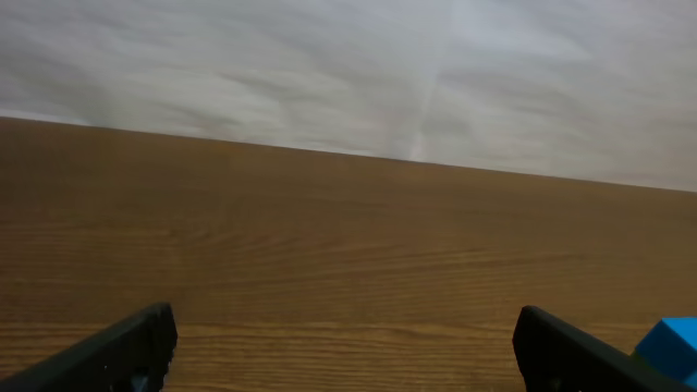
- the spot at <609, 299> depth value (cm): 41
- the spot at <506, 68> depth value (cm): 60
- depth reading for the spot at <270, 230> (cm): 42
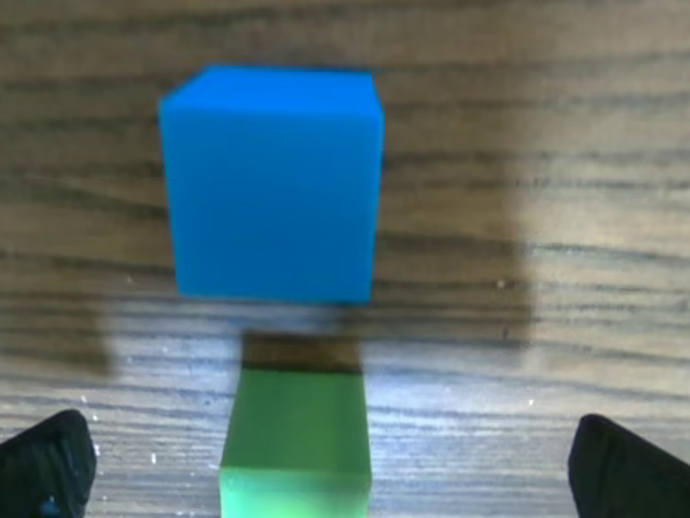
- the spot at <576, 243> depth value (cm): 10
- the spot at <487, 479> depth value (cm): 13
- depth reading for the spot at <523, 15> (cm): 8
